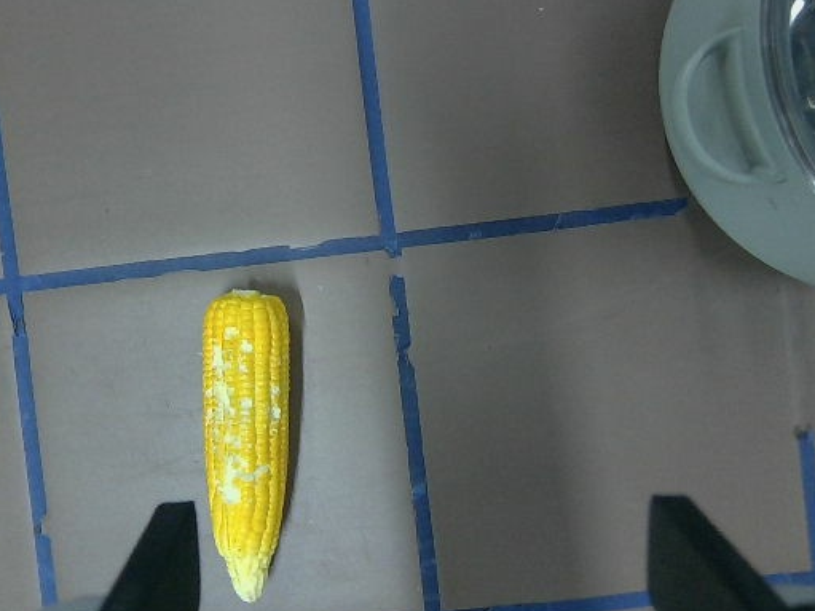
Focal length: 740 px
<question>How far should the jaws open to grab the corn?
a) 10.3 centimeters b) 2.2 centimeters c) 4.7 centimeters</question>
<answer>c</answer>
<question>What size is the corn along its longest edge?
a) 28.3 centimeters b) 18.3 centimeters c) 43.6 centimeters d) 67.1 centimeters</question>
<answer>b</answer>
